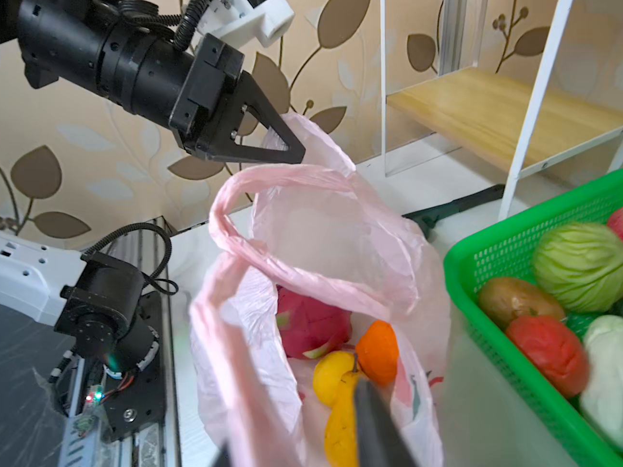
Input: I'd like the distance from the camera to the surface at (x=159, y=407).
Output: Its depth is about 395 millimetres.
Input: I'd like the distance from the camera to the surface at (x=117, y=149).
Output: Its depth is about 594 millimetres.
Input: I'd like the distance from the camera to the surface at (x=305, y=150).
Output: Its depth is about 294 millimetres.
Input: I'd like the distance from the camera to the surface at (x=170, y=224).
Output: Its depth is about 718 millimetres.
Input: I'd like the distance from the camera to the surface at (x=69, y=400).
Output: Its depth is about 421 millimetres.
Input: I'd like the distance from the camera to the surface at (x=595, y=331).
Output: Its depth is about 343 millimetres.
